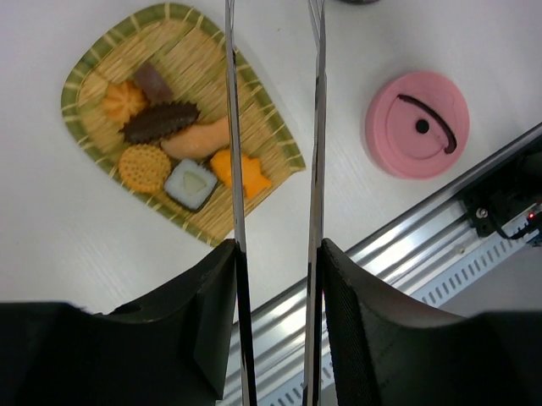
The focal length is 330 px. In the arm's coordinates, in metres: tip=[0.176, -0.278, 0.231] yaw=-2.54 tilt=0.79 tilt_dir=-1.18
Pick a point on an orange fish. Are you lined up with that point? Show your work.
Orange fish: at (255, 182)
Where the gripper would land if it went straight down: (239, 201)
Error right in the image: about 0.014 m
Error up in the image: about 0.022 m
Image right, in the arm's axes = (cos(yaw), sin(yaw)) = (cos(-2.54), sin(-2.54)) = (-0.824, -0.566)
Image up, in the arm's axes = (-sin(yaw), cos(yaw)) = (0.566, -0.824)
Move = error right * image right + error up * image up = 0.014 * (-0.824, -0.566) + 0.022 * (0.566, -0.824) = (0.001, -0.026) m
New position = tip + move = (0.176, -0.278) + (0.001, -0.026) = (0.177, -0.304) m
Length of the move = sqrt(0.001^2 + (-0.026)^2) = 0.026 m
Lined up (within 0.02 m)? 0.026 >= 0.02, so no
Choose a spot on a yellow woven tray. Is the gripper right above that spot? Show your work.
Yellow woven tray: at (172, 35)
Where the gripper would land if it went straight down: (239, 201)
Error right in the image: about -0.062 m
Error up in the image: about 0.160 m
Image right, in the arm's axes = (cos(yaw), sin(yaw)) = (cos(-2.54), sin(-2.54)) = (-0.824, -0.566)
Image up, in the arm's axes = (-sin(yaw), cos(yaw)) = (0.566, -0.824)
Move = error right * image right + error up * image up = -0.062 * (-0.824, -0.566) + 0.160 * (0.566, -0.824) = (0.142, -0.097) m
New position = tip + move = (0.176, -0.278) + (0.142, -0.097) = (0.318, -0.375) m
Length of the move = sqrt(0.142^2 + (-0.097)^2) = 0.172 m
Lined up (within 0.02 m)? 0.172 >= 0.02, so no
